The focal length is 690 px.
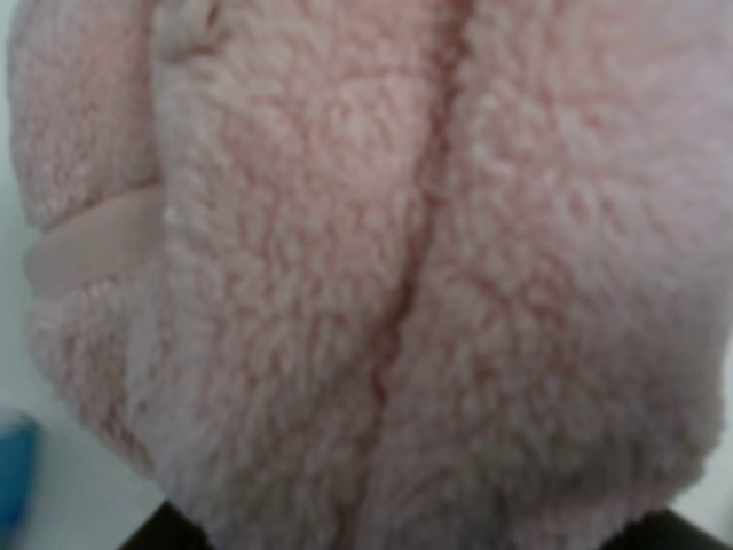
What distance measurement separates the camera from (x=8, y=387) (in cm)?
20.1

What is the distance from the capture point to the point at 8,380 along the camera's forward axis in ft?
0.659

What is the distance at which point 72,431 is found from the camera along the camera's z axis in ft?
0.674

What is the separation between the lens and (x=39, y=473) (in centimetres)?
20.6

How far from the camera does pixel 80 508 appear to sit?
20.6 cm

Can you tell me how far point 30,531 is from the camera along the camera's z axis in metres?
0.206

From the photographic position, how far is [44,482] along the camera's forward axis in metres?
0.206

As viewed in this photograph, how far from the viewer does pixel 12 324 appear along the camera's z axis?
0.201 metres

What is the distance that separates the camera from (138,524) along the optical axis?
20.5cm
